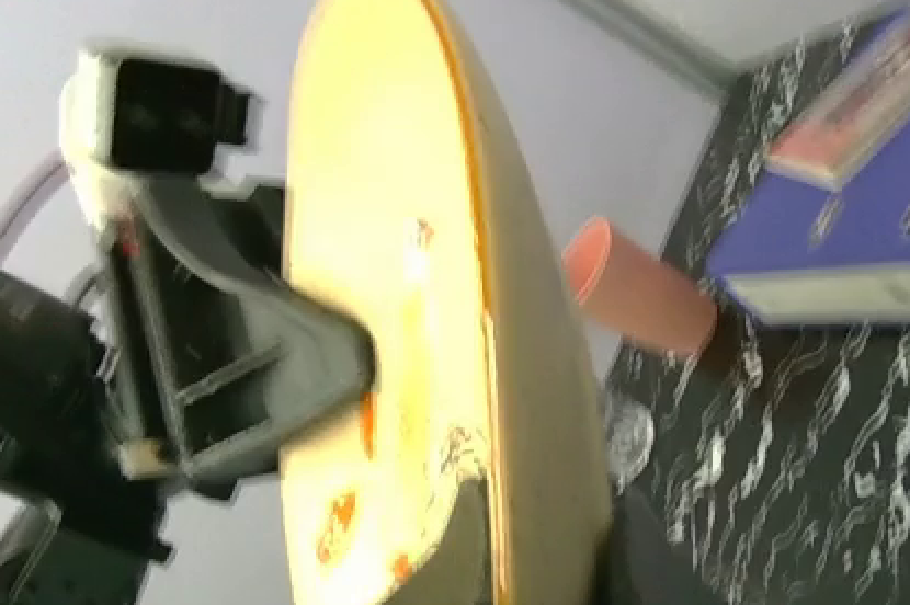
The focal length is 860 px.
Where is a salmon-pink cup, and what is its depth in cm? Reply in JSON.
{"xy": [637, 297], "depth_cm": 70.8}
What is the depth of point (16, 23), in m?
0.685
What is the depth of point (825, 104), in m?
0.655
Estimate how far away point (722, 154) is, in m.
0.870
